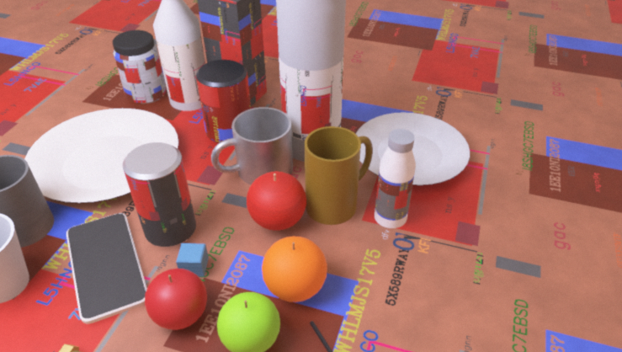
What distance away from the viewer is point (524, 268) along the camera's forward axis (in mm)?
641

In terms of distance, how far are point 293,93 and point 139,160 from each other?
226mm

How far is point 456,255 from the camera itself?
2.152 ft

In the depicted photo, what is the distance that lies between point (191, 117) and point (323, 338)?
1.524 feet

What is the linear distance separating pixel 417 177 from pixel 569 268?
22.6cm

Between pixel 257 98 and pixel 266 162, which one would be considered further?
pixel 257 98

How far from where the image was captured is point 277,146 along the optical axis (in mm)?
712

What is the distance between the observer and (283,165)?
74.0cm

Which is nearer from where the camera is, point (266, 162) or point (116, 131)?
point (266, 162)

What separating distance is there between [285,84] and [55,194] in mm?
342

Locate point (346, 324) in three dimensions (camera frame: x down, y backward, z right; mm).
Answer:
(165, -584, 39)

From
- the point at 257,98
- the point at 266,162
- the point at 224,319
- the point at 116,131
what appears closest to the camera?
the point at 224,319

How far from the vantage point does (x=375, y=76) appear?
3.194ft

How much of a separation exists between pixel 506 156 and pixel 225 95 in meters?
0.429

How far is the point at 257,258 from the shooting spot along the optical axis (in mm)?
655

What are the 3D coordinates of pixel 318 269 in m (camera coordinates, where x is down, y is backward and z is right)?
(0.101, -0.575, 0.008)

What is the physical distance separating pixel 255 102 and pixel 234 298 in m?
0.443

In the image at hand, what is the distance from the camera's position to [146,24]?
1129 millimetres

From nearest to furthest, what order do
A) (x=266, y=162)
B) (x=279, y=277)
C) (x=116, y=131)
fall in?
(x=279, y=277)
(x=266, y=162)
(x=116, y=131)

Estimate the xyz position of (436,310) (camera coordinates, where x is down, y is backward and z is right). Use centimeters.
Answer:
(15.2, -59.7, 14.2)

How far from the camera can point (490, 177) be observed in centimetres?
76.5

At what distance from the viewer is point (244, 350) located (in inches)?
20.70
